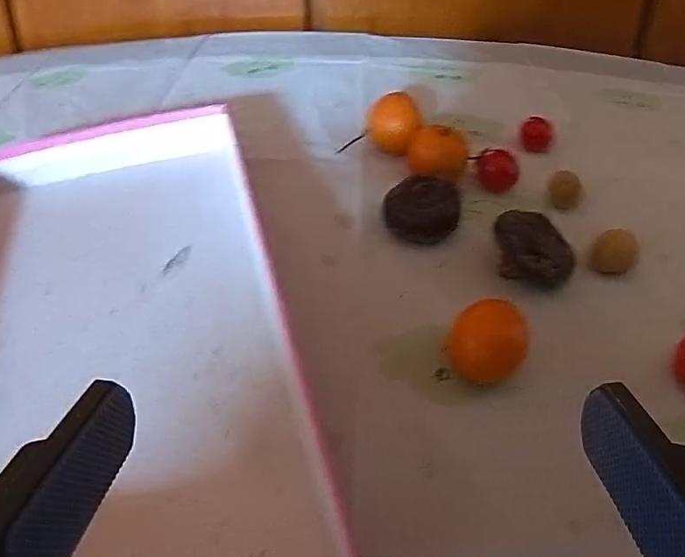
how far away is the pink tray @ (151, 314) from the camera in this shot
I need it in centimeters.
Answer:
Approximately 25 cm.
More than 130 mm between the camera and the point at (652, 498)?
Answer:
no
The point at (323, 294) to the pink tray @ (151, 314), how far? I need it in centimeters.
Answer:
Roughly 8 cm in a straight line.
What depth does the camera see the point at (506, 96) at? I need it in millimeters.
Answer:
The depth is 426 mm.
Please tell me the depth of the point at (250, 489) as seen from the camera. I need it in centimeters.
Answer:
19 cm, roughly.
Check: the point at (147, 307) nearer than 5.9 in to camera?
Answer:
no
